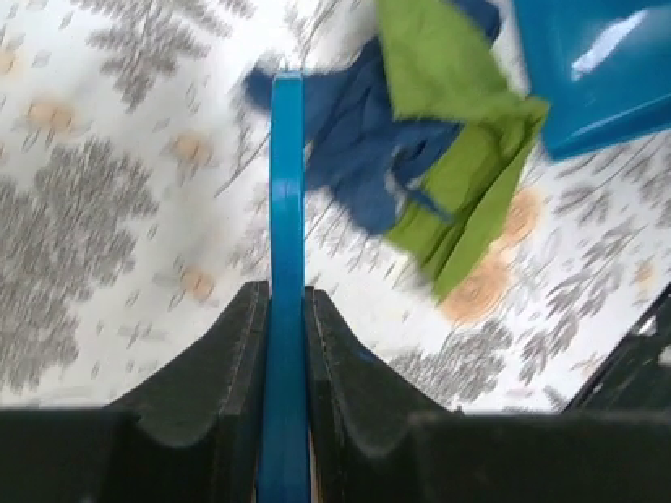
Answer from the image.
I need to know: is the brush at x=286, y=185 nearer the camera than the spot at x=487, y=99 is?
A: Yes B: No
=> A
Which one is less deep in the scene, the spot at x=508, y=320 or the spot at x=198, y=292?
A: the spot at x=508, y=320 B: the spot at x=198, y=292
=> B
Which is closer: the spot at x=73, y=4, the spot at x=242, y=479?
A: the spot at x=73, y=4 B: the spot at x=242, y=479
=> B
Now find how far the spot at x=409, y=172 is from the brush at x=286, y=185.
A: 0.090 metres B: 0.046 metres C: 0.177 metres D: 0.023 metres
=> C
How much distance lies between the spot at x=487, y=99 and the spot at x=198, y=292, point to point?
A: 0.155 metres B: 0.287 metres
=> A
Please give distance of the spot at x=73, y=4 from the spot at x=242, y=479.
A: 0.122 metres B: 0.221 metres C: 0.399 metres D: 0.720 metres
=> B
